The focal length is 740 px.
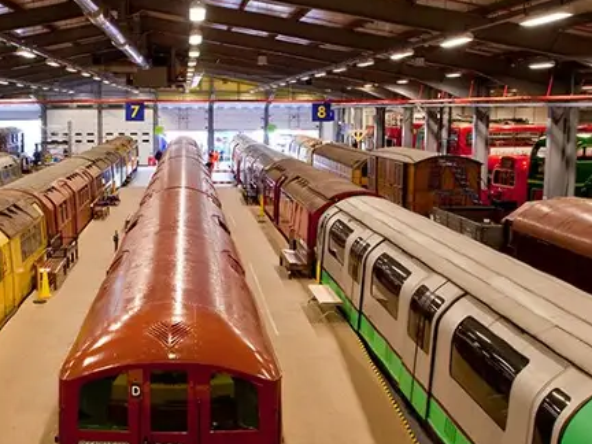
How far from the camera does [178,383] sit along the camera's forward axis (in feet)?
21.8

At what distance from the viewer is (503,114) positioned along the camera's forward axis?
54.5m

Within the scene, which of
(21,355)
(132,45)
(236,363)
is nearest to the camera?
(236,363)

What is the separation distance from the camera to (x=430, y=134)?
122 feet

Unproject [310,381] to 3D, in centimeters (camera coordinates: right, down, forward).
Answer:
(21, 259, 1209)

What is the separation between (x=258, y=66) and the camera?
130 feet

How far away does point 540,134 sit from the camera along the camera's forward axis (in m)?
35.4

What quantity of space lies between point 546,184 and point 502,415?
59.9ft

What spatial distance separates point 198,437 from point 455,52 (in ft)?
74.9

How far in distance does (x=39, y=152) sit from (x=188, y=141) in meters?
17.0

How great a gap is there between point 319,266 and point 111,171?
1982 centimetres

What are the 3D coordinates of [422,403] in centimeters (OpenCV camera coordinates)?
(159, 234, 984)

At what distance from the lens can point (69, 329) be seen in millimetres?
13955

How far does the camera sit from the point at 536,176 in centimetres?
2975

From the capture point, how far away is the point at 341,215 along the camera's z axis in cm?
1601

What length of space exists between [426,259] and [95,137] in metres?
45.6

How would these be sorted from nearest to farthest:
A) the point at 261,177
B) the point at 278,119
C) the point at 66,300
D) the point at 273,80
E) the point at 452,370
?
1. the point at 452,370
2. the point at 66,300
3. the point at 261,177
4. the point at 273,80
5. the point at 278,119

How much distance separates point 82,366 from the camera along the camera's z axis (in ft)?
21.3

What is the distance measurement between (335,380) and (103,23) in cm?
1000

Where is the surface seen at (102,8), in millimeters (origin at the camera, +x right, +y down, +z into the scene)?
(-4256, -4687, 15925)

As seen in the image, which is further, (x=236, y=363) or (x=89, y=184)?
(x=89, y=184)

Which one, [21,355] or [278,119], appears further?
[278,119]

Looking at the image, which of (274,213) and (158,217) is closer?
(158,217)
